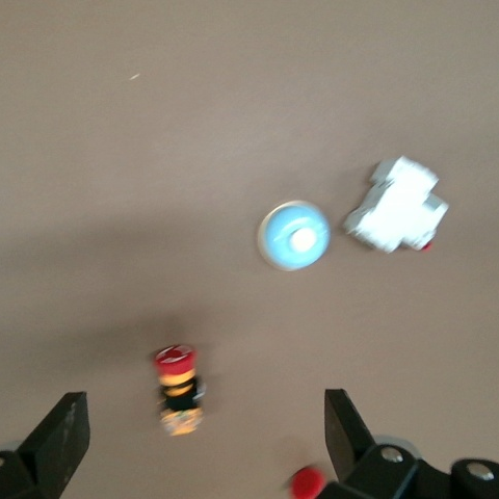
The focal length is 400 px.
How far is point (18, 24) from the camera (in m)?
0.338
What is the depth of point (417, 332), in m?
0.419
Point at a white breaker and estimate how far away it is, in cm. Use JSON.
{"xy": [398, 213], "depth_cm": 36.3}
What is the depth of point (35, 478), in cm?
10.9
